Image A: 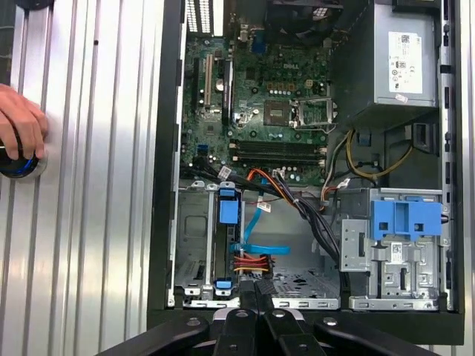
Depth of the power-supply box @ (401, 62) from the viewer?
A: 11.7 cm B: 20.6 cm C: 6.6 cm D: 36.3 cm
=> D
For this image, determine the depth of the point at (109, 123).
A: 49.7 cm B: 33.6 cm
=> A
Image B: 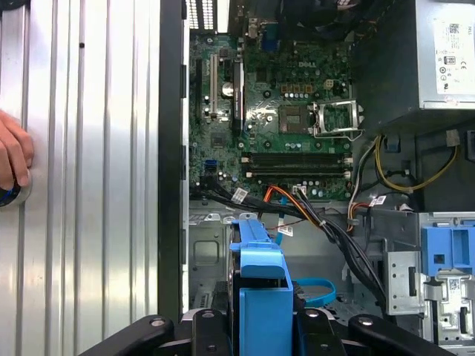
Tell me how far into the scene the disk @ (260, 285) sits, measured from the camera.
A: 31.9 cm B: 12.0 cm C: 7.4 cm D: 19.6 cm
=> B
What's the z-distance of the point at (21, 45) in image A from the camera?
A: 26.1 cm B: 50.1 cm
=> B
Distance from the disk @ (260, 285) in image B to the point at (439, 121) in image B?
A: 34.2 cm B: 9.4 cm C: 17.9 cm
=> A
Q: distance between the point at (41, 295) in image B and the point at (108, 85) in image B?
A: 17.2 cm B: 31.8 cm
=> B
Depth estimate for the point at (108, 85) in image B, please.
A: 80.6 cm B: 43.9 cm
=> B
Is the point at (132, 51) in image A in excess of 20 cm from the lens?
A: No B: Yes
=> B
